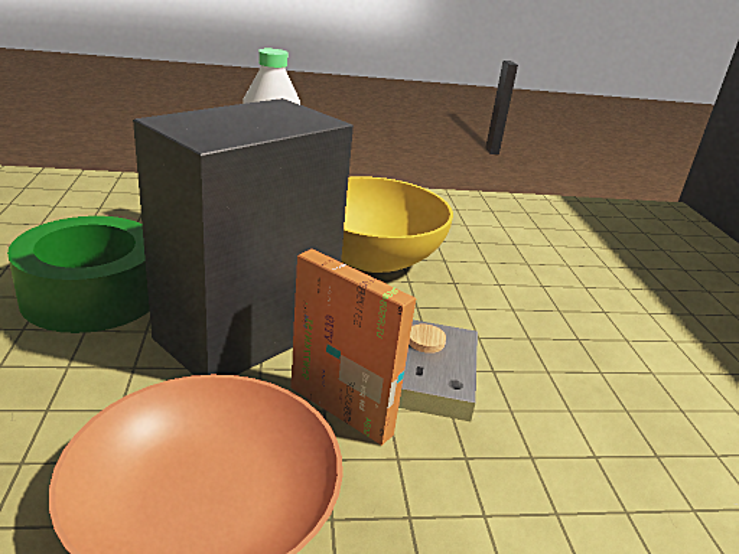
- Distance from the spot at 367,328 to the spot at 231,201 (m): 0.115 metres
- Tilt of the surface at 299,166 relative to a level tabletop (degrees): 90°
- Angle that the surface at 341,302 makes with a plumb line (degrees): 0°
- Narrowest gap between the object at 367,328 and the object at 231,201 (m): 0.035 metres
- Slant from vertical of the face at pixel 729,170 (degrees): 0°
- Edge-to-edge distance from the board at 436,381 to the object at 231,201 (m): 0.055 metres
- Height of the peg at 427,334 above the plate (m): 0.006 metres
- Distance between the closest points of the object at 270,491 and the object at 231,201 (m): 0.021 metres
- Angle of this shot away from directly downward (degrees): 60°
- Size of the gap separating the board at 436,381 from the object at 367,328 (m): 0.020 metres
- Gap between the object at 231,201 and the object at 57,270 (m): 0.031 metres
